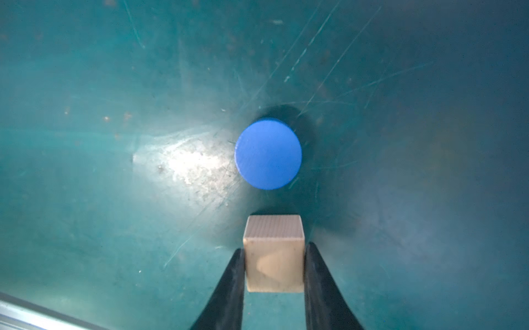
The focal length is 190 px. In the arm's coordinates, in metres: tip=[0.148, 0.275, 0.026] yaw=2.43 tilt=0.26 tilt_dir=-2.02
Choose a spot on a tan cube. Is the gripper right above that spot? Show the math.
Tan cube: at (274, 236)
Where the gripper would land: (263, 257)
Error right in the picture ≈ 0.005 m
Error up in the picture ≈ 0.016 m
Picture right, in the arm's axes = (cos(yaw), sin(yaw)) = (cos(2.43), sin(2.43)) = (-0.757, 0.653)
Picture up, in the arm's axes = (-sin(yaw), cos(yaw)) = (-0.653, -0.757)
Move = error right · picture right + error up · picture up = 0.005 · (-0.757, 0.653) + 0.016 · (-0.653, -0.757) = (-0.014, -0.009) m
Target = tip + move = (0.148, 0.275) + (-0.014, -0.009) = (0.134, 0.266) m
Length of the move = √((-0.014)² + (-0.009)²) = 0.017 m
Lined up (within 0.02 m)? 0.017 < 0.02, so yes
